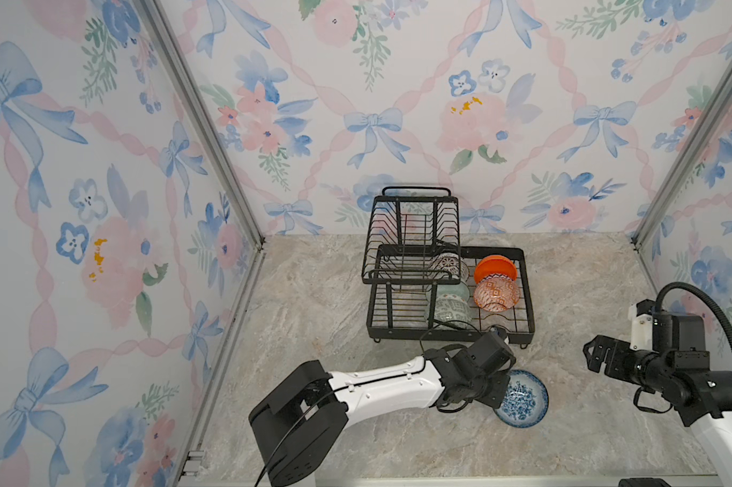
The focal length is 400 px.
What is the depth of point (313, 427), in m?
0.446
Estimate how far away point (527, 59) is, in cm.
87.5
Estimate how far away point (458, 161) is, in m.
1.067
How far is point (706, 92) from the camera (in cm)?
92.3
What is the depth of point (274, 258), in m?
1.184
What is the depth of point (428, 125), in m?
0.986
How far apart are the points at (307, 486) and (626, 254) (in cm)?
106.2
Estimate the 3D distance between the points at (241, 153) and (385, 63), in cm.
44.6
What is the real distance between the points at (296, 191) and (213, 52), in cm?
37.7
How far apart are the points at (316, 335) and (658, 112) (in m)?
0.995
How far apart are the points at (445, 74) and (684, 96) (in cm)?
56.0
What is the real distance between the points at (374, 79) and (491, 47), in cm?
26.4
